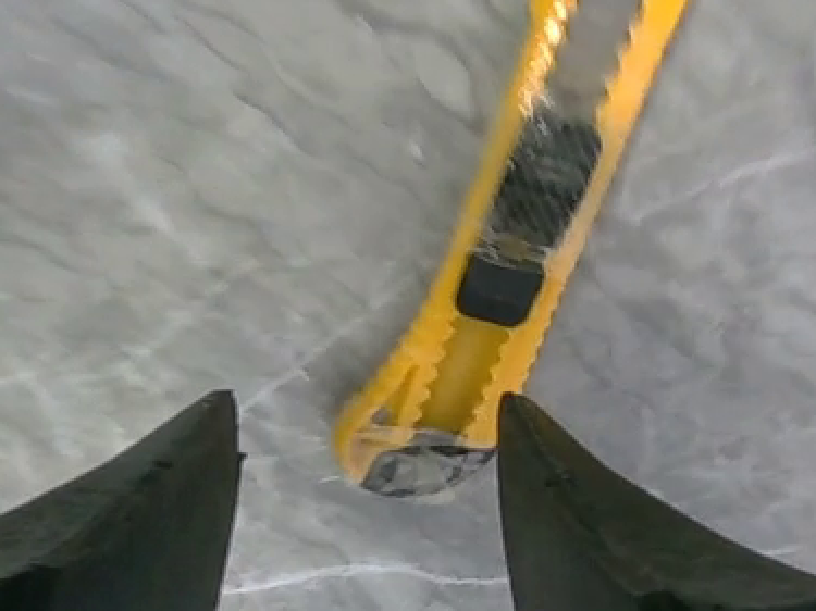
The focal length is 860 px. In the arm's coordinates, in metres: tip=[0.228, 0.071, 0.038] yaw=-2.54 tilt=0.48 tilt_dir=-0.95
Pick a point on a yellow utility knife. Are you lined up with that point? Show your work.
Yellow utility knife: at (608, 3)
Where the gripper would land: (371, 347)
Offset right in the image ~ 0.039 m
Offset up in the image ~ 0.067 m
Image right, in the arm's axes = (cos(yaw), sin(yaw)) = (cos(-2.54), sin(-2.54)) = (-0.824, -0.566)
Image up, in the arm's axes = (-sin(yaw), cos(yaw)) = (0.566, -0.824)
Move = offset right * image right + offset up * image up = 0.039 * (-0.824, -0.566) + 0.067 * (0.566, -0.824) = (0.006, -0.077) m
New position = tip + move = (0.228, 0.071) + (0.006, -0.077) = (0.234, -0.006) m
Distance to move = sqrt(0.006**2 + (-0.077)**2) = 0.077 m
Lined up (within 0.02 m)? 0.077 >= 0.02, so no
